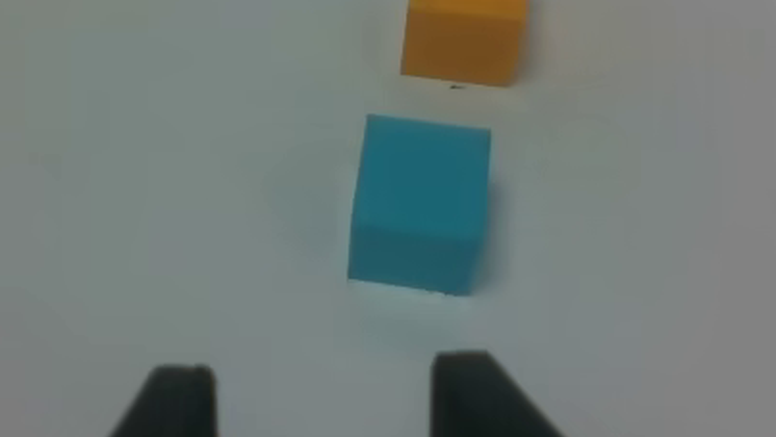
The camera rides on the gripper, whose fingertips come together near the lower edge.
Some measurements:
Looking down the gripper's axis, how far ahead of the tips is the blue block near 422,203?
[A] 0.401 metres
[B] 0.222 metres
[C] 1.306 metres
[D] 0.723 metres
[B] 0.222 metres
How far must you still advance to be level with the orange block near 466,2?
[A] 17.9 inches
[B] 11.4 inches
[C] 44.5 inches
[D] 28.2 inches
[B] 11.4 inches
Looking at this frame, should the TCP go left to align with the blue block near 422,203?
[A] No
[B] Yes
[A] No
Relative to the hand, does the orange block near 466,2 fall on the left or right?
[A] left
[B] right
[B] right
